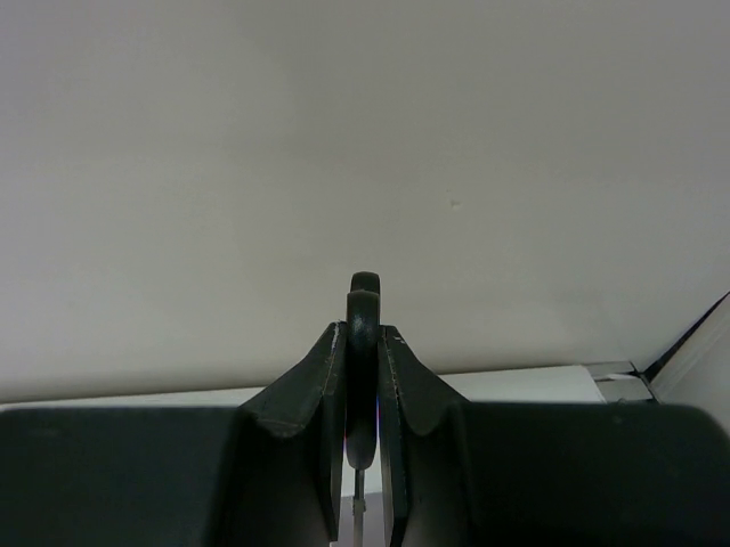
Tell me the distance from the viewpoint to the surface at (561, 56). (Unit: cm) 19.7
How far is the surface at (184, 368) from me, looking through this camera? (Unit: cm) 31.8
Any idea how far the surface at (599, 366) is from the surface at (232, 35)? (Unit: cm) 41.8
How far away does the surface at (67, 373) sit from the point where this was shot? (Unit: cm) 30.0
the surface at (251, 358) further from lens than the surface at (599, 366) No.
